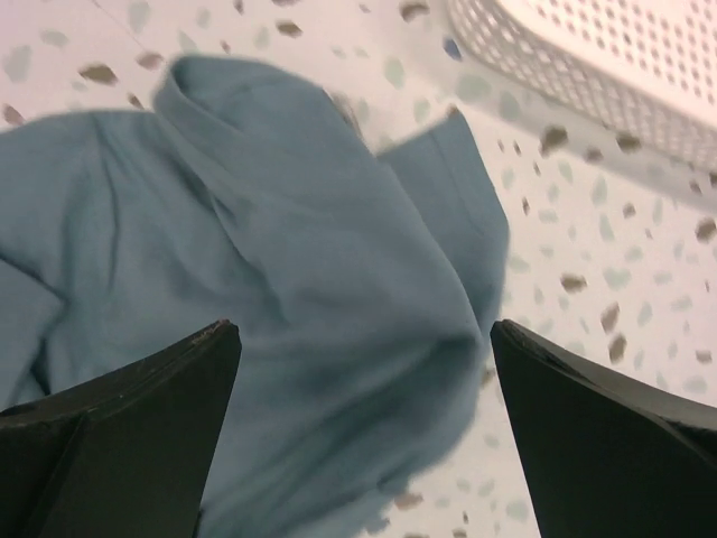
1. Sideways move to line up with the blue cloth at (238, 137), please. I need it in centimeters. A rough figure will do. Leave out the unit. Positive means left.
+6
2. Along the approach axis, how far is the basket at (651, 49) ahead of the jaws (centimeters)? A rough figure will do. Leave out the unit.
23
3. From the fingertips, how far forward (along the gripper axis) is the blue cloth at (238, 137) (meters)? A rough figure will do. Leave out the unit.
0.11
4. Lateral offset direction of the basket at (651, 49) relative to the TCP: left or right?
right
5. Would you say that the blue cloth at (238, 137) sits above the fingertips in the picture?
yes
